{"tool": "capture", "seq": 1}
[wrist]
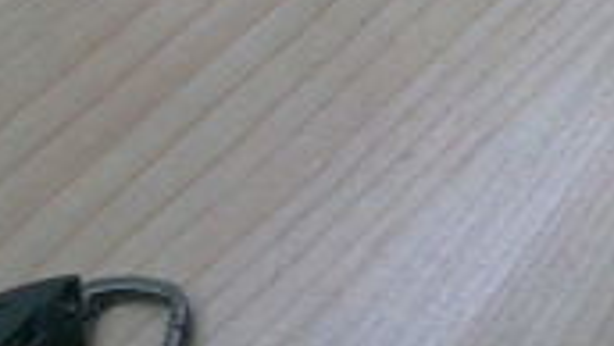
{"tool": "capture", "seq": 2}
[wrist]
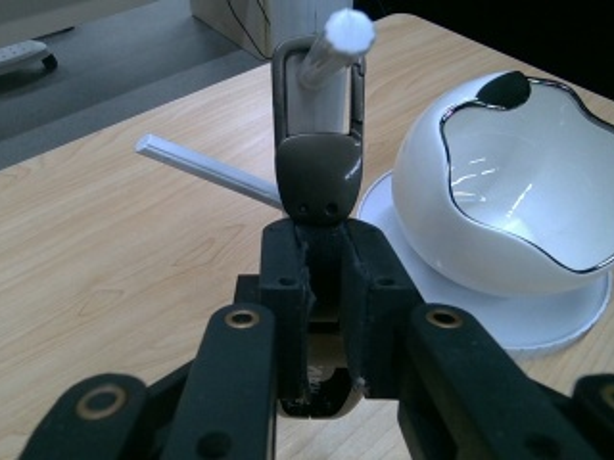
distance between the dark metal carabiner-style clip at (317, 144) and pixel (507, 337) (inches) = 8.3
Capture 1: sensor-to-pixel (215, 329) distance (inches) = 5.4
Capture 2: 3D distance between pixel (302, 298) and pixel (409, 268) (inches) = 8.3
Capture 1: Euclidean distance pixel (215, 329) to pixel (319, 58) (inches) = 2.3
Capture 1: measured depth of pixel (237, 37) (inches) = 6.5
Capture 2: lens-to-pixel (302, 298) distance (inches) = 3.1
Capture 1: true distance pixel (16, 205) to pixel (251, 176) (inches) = 1.8
